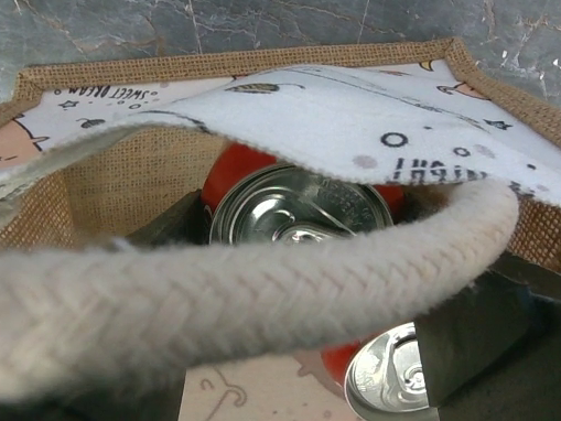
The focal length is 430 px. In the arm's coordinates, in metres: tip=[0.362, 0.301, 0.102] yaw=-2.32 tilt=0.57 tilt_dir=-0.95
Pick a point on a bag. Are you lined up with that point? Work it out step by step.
Bag: at (105, 181)
Going straight down, the gripper lands at: (304, 206)
Gap right in the image ≈ -0.095 m
Gap up in the image ≈ -0.021 m (measured in the arm's xy plane; from this camera angle, the point appears above the landing spot)
Image right, in the arm's axes = (cos(yaw), sin(yaw)) = (cos(-2.32), sin(-2.32)) = (-0.681, -0.732)
Image up, in the arm's axes = (-sin(yaw), cos(yaw)) = (0.732, -0.681)
Move = gap right * image right + gap up * image up = -0.095 * (-0.681, -0.732) + (-0.021) * (0.732, -0.681) = (0.049, 0.084) m
Target = tip + move = (0.362, 0.301) + (0.049, 0.084) = (0.411, 0.385) m
Distance to move = sqrt(0.049^2 + 0.084^2) = 0.097 m
Lined up (within 0.02 m)? 0.097 >= 0.02, so no
